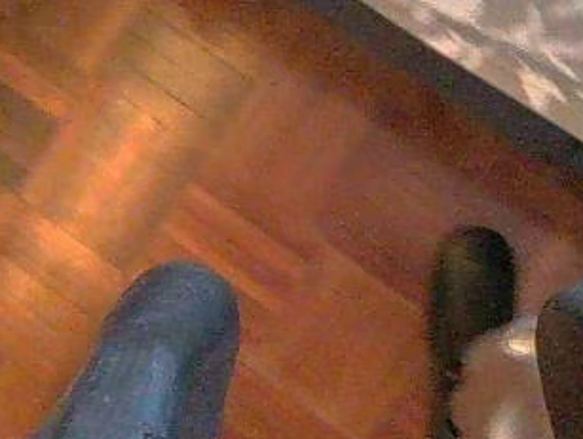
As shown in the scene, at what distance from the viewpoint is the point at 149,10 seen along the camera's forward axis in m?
0.681

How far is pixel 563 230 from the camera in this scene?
62.6 cm

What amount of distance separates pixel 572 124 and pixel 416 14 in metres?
0.107

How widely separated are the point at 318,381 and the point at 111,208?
0.238 meters

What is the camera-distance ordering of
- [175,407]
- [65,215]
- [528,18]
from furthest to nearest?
[65,215] → [528,18] → [175,407]

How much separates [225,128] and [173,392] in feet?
1.995

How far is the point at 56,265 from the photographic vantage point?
69.1 centimetres

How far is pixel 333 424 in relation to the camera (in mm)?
659

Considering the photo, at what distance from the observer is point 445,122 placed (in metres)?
0.640

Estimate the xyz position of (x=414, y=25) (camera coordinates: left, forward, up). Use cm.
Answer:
(-6.9, 43.3, 10.9)

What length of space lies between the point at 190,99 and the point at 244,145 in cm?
6.1

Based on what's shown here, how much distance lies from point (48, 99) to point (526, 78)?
1.454 ft

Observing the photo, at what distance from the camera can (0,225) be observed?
0.699 meters

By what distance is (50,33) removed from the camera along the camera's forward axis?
69.4 centimetres

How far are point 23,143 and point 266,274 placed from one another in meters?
0.247

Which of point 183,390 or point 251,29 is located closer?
point 183,390

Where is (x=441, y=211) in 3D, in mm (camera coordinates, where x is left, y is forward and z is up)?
(-126, 642, 6)

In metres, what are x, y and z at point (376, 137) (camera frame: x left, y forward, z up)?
(-0.072, 0.651, 0.069)

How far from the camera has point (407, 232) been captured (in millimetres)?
648

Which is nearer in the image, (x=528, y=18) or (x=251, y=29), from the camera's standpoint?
(x=528, y=18)

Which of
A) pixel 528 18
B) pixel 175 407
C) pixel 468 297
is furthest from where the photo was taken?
pixel 468 297

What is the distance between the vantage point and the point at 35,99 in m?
0.695
